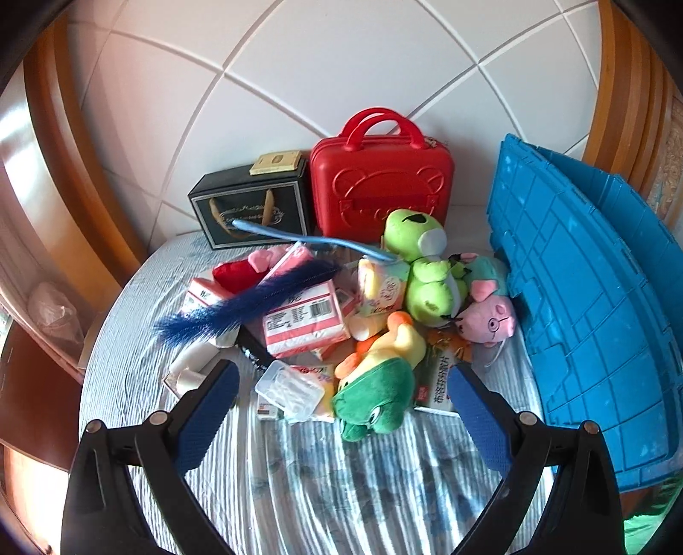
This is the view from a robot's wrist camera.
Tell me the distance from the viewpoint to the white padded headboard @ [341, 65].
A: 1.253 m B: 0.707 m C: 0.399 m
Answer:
C
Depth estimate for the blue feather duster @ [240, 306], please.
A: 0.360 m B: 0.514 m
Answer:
A
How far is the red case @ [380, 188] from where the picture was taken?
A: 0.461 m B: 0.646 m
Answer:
A
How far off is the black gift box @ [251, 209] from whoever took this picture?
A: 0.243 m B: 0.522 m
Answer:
B
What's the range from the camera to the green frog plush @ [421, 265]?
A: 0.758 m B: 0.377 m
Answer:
B
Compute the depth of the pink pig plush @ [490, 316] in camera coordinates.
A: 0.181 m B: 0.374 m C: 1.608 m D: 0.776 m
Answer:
B
